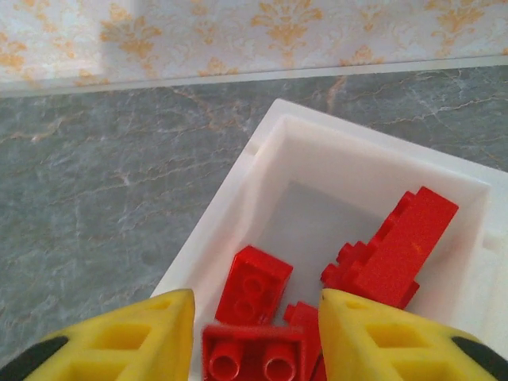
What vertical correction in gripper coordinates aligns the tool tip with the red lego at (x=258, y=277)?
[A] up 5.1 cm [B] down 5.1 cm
B
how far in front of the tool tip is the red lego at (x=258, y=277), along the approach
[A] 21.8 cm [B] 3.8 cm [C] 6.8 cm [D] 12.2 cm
C
